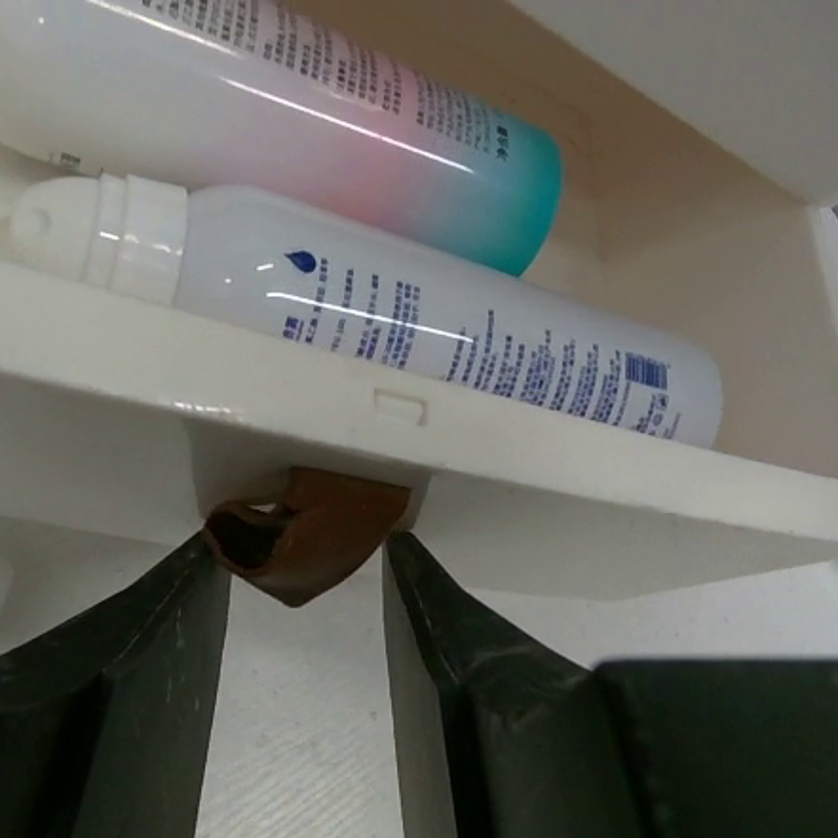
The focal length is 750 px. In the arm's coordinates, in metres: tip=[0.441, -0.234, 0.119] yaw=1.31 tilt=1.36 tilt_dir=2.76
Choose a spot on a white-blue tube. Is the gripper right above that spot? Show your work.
White-blue tube: at (458, 342)
Spot straight below the gripper: (302, 547)
Offset right in the image: about 0.017 m
Offset up in the image: about 0.033 m
Image right, in the arm's axes = (cos(yaw), sin(yaw)) = (cos(1.31), sin(1.31)) = (0.258, 0.966)
Image up, in the arm's axes = (-sin(yaw), cos(yaw)) = (-0.966, 0.258)
Move = offset right * image right + offset up * image up = 0.017 * (0.258, 0.966) + 0.033 * (-0.966, 0.258) = (-0.027, 0.025) m
Target = tip + move = (0.441, -0.234) + (-0.027, 0.025) = (0.414, -0.209) m
Distance to move = sqrt((-0.027)^2 + 0.025^2) = 0.037 m
Lined up (within 0.02 m)? 0.037 >= 0.02, so no
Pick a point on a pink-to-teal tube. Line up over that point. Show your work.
Pink-to-teal tube: at (308, 114)
Spot straight below the gripper: (302, 547)
Offset right in the image: about -0.017 m
Offset up in the image: about 0.075 m
Image right, in the arm's axes = (cos(yaw), sin(yaw)) = (cos(1.31), sin(1.31)) = (0.258, 0.966)
Image up, in the arm's axes = (-sin(yaw), cos(yaw)) = (-0.966, 0.258)
Move = offset right * image right + offset up * image up = -0.017 * (0.258, 0.966) + 0.075 * (-0.966, 0.258) = (-0.077, 0.003) m
Target = tip + move = (0.441, -0.234) + (-0.077, 0.003) = (0.364, -0.231) m
Distance to move = sqrt((-0.077)^2 + 0.003^2) = 0.077 m
Lined up to begin with (within 0.02 m)? 0.077 >= 0.02, so no
